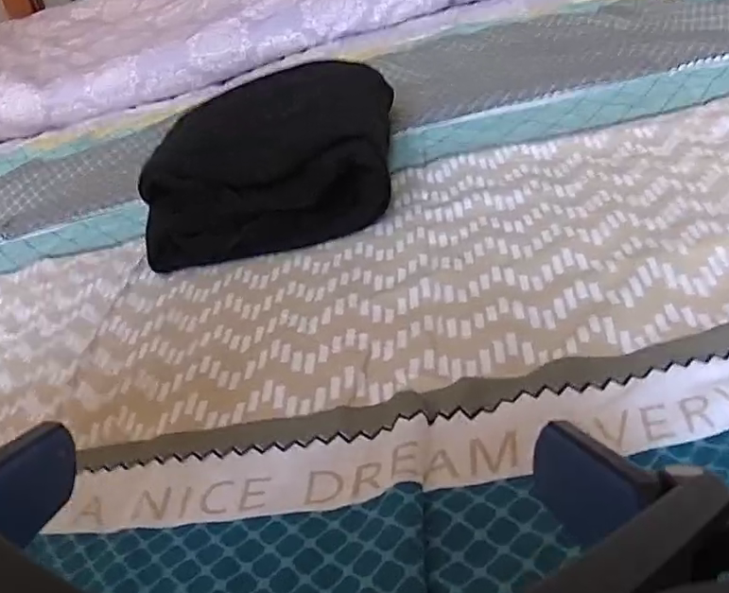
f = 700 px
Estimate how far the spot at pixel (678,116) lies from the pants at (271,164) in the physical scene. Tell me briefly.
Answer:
Estimated: 12.0 inches.
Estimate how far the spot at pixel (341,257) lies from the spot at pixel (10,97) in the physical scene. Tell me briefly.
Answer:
Estimated: 36.7 inches.
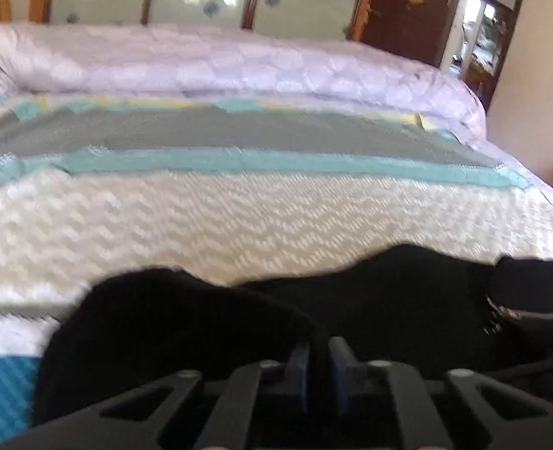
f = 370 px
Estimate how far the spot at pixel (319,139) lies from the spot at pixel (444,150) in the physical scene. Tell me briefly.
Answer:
Estimated: 12.9 inches.
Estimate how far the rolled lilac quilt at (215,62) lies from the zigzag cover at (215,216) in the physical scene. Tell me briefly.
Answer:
Estimated: 29.7 inches.
